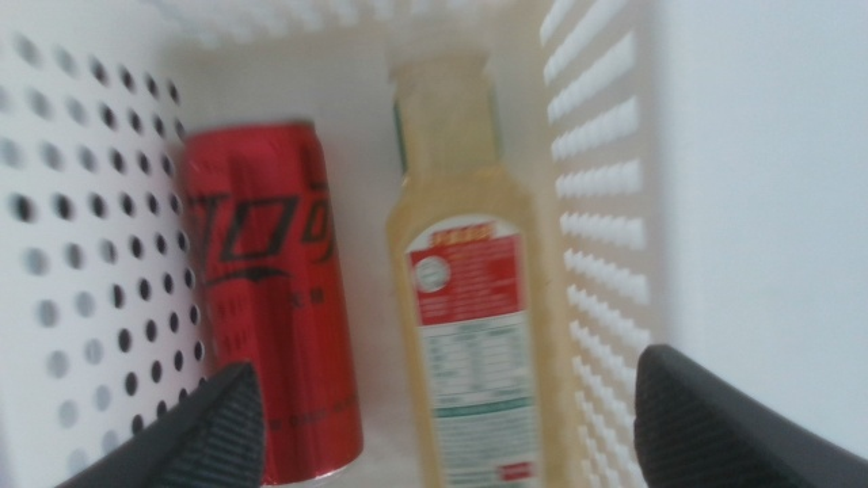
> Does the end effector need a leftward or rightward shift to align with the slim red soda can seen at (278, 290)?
left
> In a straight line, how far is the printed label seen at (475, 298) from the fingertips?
9.1 cm
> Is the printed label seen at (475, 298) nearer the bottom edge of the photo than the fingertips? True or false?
false
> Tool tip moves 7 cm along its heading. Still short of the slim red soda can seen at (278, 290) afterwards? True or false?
true
